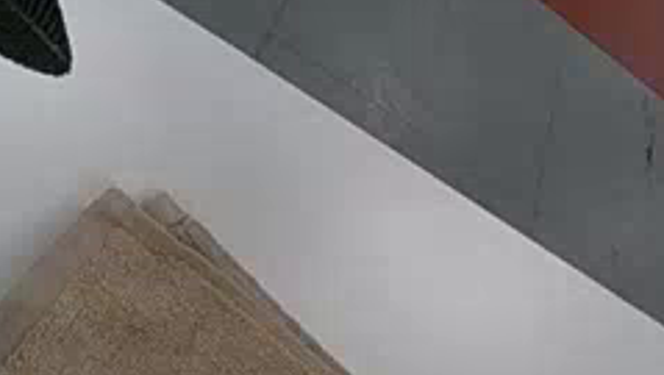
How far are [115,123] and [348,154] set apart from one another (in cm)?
12.8

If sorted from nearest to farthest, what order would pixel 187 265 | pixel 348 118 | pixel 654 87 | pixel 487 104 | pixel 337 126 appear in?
pixel 187 265, pixel 337 126, pixel 348 118, pixel 487 104, pixel 654 87

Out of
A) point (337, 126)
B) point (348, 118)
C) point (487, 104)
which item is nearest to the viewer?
point (337, 126)

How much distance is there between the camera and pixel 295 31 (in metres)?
1.47

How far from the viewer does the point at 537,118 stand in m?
1.79

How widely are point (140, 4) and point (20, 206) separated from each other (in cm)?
12.7

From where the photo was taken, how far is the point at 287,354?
11.00 inches

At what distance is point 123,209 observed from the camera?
26.2cm

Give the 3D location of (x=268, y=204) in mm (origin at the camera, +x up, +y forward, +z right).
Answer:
(-9, 307, -33)

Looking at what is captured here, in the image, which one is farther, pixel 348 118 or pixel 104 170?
pixel 348 118

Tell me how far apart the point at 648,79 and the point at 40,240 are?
7.705 ft

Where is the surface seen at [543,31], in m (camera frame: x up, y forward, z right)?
(0.494, 1.980, 0.672)

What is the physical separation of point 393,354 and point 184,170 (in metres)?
0.14

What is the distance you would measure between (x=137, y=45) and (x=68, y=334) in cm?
14.9

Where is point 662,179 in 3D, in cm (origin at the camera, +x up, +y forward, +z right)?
(2.5, 199.1, 107.4)

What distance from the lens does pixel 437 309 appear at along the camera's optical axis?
1.090 feet

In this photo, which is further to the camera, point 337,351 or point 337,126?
point 337,126

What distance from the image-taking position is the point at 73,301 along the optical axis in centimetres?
24.3

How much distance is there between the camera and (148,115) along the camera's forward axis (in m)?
0.29

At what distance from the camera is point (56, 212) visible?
10.07 inches

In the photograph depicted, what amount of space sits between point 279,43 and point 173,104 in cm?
116.3

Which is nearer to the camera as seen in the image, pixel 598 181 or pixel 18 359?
pixel 18 359

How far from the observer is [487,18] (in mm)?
1863
